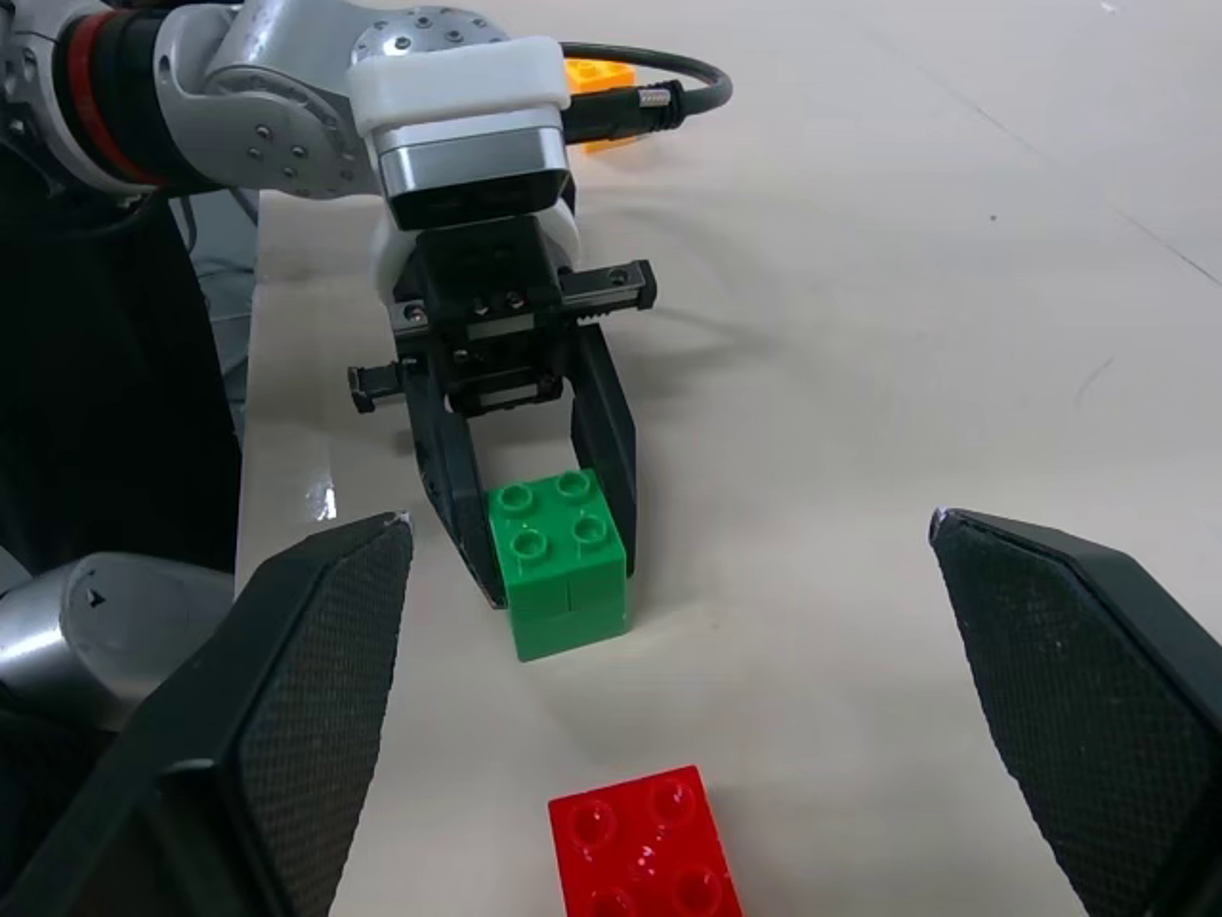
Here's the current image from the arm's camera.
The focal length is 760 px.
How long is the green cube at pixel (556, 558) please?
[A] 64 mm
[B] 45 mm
B
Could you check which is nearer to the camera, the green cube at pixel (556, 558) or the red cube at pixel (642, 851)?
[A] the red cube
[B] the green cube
A
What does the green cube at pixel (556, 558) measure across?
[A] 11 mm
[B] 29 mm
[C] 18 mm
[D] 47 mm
B
